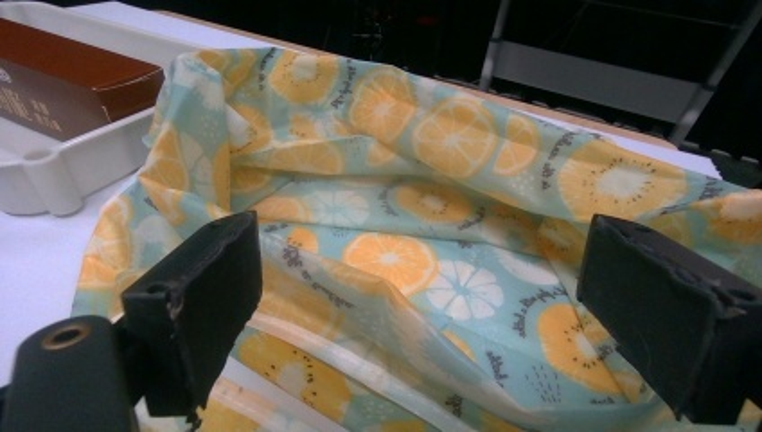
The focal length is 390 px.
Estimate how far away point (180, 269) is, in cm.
6.7
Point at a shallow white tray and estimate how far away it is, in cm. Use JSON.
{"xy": [54, 171], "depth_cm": 20.6}
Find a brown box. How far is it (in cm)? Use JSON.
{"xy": [74, 85], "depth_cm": 22.8}
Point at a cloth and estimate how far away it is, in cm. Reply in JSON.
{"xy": [425, 195], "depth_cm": 25.5}
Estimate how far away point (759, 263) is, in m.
0.14
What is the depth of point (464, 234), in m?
0.23
